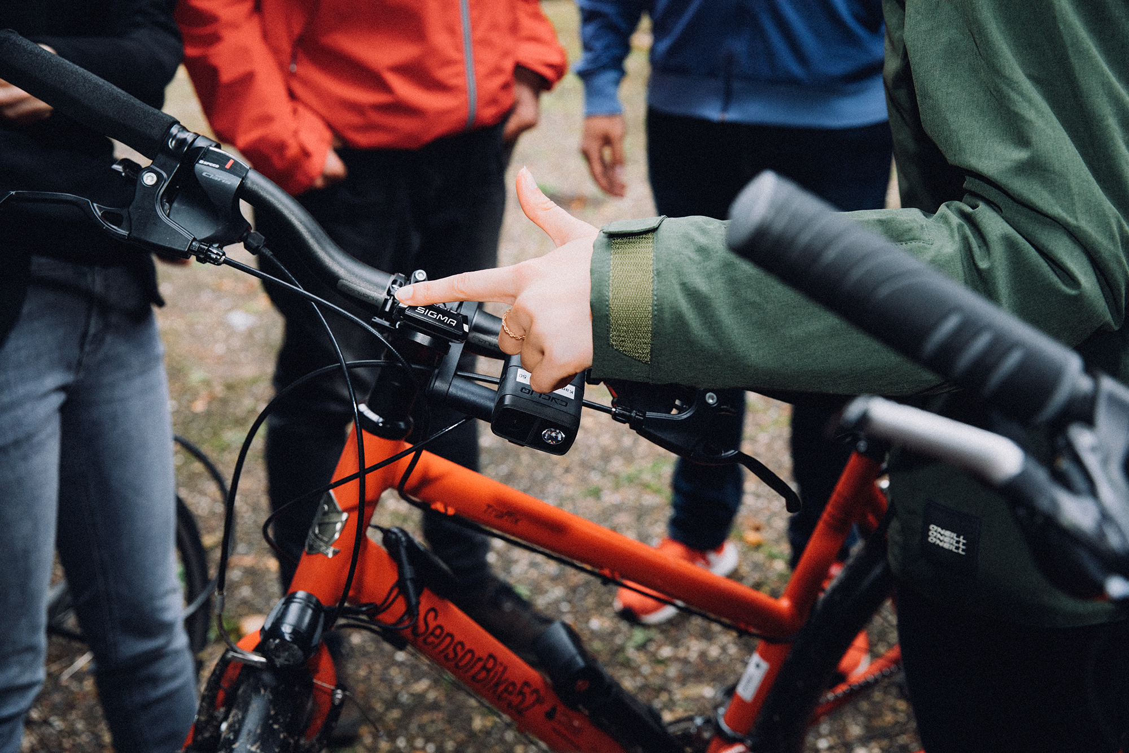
(1) Out of the orange sneaker at <660, 608> and the orange bicycle frame at <583, 549>, which is closer in? Format: JSON
Solution: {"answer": "orange bicycle frame"}
(2) The orange sneaker at <660, 608> less wide than 0.2 ft? Format: JSON
Solution: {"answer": false}
